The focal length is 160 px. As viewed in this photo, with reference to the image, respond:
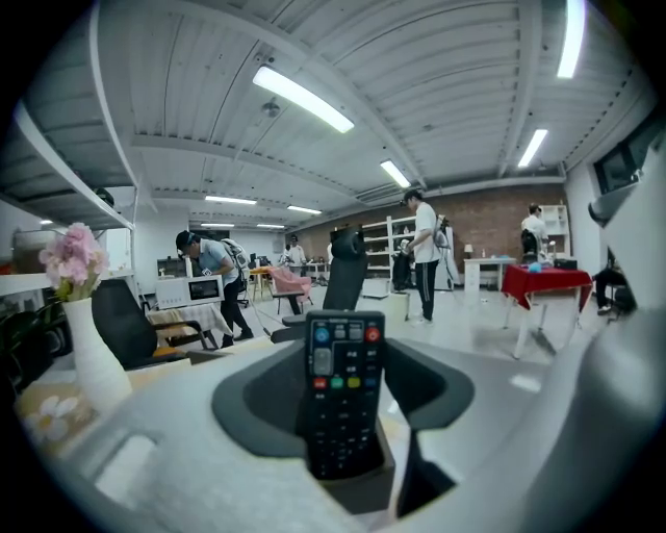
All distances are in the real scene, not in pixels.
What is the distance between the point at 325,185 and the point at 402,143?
6.523 feet

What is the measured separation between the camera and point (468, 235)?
3358 mm

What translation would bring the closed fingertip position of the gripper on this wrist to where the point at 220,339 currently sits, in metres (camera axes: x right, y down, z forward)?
(-1.596, 0.941, 1.530)

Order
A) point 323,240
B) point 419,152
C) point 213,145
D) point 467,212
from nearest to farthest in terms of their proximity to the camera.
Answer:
point 213,145 < point 419,152 < point 467,212 < point 323,240

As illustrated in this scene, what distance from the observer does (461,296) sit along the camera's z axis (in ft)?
9.264

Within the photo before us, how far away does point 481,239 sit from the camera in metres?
3.175

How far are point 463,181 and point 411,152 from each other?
1.976 meters

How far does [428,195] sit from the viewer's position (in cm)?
377.8

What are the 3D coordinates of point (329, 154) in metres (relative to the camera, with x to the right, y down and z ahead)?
(-0.225, -2.060, 2.592)

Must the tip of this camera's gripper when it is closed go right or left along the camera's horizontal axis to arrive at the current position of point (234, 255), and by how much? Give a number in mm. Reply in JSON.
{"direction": "left", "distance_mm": 1245}

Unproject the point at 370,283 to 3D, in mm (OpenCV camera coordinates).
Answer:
(657, 432, 3421)

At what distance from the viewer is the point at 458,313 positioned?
205.2 centimetres

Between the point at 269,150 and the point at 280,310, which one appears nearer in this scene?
the point at 269,150

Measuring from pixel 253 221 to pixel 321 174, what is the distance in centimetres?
296.9

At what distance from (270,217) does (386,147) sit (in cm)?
426.1

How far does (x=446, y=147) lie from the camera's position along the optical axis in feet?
7.140

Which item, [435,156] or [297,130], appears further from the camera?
[435,156]

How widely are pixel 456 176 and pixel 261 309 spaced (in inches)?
221.34

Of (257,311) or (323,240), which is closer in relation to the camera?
(257,311)

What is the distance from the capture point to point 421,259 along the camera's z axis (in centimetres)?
174.9

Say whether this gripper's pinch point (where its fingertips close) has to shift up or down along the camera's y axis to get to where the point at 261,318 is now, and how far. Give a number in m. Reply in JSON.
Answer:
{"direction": "down", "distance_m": 0.902}

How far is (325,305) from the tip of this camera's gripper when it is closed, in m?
1.162

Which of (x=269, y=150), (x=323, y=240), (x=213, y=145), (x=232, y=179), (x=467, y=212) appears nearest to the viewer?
(x=213, y=145)

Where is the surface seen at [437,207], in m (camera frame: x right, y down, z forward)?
(2.646, -1.559, 3.796)

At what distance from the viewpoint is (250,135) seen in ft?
5.194

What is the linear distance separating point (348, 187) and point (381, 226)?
148.7 cm

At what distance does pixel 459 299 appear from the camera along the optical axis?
8.775ft
